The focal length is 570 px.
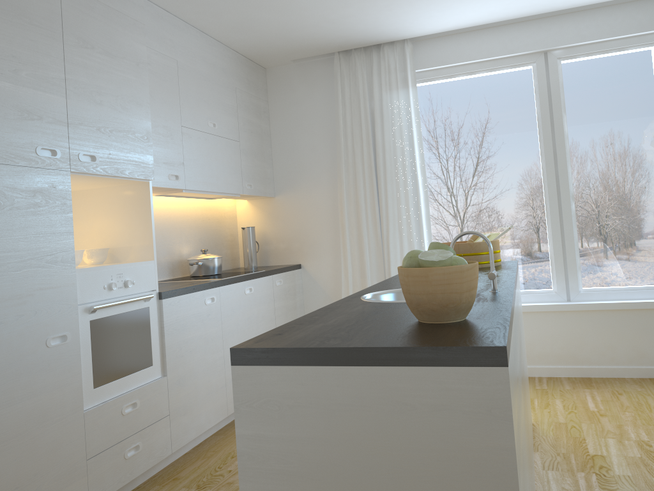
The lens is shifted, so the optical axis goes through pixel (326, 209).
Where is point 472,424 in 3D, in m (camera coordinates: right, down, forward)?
(0.28, 0.42, 1.10)

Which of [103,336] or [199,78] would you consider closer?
[103,336]

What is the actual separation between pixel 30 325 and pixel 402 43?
11.4 feet

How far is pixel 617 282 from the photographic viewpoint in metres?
4.18

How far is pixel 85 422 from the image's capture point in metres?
2.43

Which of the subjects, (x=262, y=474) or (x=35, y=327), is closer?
(x=262, y=474)

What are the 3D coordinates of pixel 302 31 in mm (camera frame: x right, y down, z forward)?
(-182, -1324, 4190)

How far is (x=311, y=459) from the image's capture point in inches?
47.7

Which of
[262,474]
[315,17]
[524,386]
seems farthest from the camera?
[315,17]

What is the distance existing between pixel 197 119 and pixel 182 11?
27.6 inches

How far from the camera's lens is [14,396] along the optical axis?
6.95 ft

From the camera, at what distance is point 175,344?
3092 millimetres

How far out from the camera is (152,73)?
3443 millimetres

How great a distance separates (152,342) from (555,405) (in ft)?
8.23

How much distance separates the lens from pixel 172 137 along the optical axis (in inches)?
141

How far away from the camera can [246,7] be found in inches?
146

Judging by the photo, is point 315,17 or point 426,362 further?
point 315,17

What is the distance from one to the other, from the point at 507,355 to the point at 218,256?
10.9ft

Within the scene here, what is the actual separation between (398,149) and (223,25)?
1.64 meters

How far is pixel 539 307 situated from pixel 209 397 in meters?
2.48

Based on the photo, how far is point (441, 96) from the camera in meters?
4.63

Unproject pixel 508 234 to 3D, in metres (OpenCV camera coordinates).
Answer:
(1.42, 0.20, 4.44)

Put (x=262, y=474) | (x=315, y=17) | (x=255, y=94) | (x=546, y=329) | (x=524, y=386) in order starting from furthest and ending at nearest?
(x=255, y=94)
(x=546, y=329)
(x=315, y=17)
(x=524, y=386)
(x=262, y=474)
